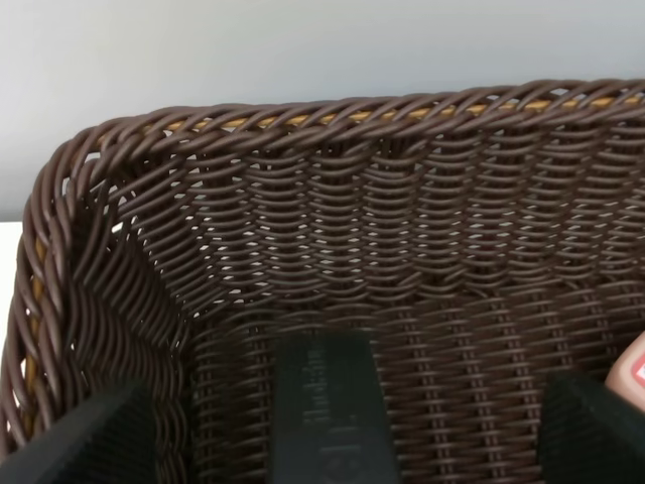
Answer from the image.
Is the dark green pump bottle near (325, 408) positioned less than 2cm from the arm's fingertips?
no
